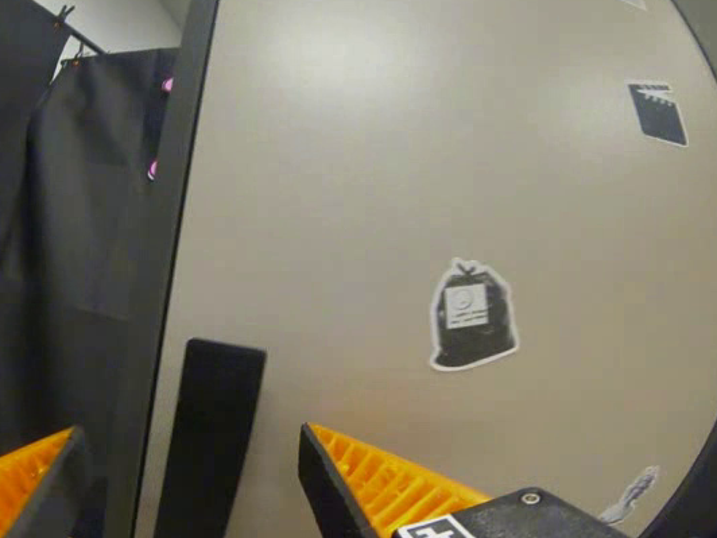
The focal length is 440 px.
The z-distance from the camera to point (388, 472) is 121 mm.
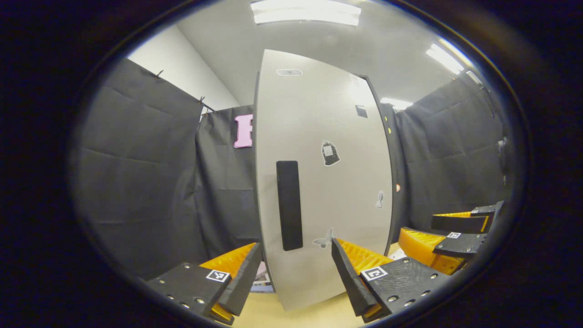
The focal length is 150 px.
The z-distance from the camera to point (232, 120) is 1110 mm.
